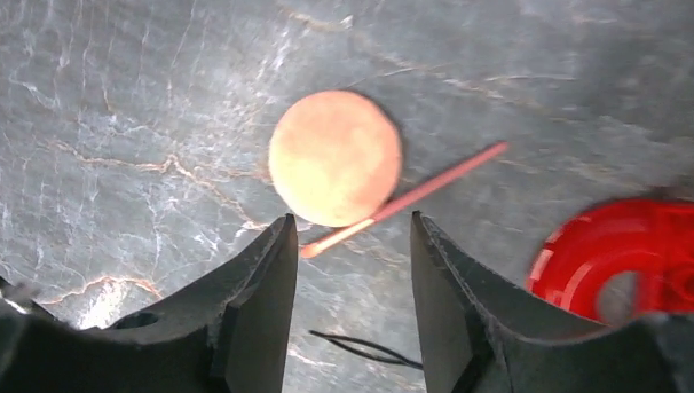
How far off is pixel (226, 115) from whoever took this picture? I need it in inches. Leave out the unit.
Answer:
9.0
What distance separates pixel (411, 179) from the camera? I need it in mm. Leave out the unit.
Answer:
224
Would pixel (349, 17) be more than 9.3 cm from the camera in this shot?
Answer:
Yes.
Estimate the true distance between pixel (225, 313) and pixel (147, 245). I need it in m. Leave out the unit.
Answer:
0.190
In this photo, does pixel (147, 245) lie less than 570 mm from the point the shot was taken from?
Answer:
Yes.
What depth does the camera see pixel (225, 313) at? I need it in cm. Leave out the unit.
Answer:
7.7
